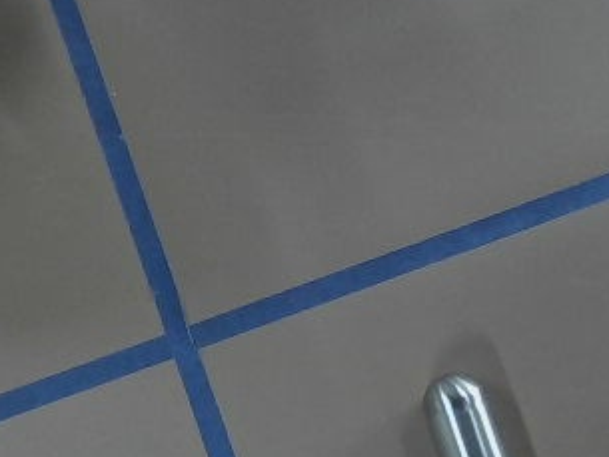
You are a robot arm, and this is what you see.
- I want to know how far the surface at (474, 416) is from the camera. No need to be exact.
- 338 mm.
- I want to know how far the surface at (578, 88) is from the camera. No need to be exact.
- 365 mm.
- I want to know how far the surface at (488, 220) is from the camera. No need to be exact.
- 361 mm.
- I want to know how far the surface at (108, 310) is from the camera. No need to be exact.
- 361 mm.
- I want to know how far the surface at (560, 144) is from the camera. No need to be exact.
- 363 mm.
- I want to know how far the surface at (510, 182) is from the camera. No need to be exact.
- 362 mm.
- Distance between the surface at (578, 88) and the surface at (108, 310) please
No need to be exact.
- 203 mm.
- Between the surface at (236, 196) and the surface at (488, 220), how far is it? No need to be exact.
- 98 mm.
